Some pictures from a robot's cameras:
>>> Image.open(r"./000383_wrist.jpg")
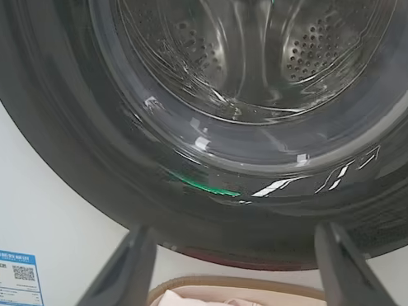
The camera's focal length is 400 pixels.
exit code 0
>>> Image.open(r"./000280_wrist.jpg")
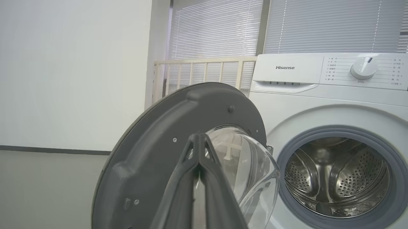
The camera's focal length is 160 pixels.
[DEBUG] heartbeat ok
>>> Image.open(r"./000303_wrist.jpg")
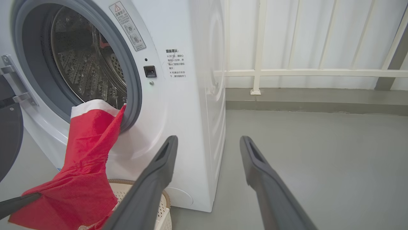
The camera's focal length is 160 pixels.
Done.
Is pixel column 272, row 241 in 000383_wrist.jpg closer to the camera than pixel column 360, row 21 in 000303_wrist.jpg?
Yes.
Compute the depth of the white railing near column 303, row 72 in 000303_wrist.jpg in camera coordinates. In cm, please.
109.7
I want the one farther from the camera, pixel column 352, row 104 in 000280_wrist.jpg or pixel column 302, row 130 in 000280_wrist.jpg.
pixel column 302, row 130 in 000280_wrist.jpg
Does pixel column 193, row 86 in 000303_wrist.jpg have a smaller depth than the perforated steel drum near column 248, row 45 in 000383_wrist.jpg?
Yes.
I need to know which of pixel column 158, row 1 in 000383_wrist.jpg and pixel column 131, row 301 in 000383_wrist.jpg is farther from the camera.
pixel column 158, row 1 in 000383_wrist.jpg
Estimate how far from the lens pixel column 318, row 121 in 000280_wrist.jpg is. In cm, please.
46.5
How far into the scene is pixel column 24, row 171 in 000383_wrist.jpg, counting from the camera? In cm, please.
46.4
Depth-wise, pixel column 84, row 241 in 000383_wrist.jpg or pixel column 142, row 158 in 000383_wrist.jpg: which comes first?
pixel column 142, row 158 in 000383_wrist.jpg
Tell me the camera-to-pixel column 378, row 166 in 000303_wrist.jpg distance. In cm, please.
61.0
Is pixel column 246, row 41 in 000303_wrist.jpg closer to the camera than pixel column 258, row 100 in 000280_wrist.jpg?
No.
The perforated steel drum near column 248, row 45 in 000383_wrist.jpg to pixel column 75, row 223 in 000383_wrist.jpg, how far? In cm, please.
28.9
